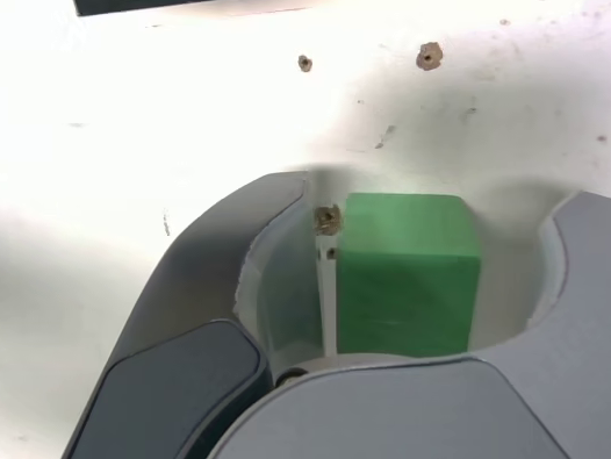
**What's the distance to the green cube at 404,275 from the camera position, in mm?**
127mm

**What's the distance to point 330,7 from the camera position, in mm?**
134mm

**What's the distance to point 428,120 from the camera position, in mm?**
145mm

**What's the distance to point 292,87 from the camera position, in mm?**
147mm

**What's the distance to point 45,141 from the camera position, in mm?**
168mm

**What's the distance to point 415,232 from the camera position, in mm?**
134mm

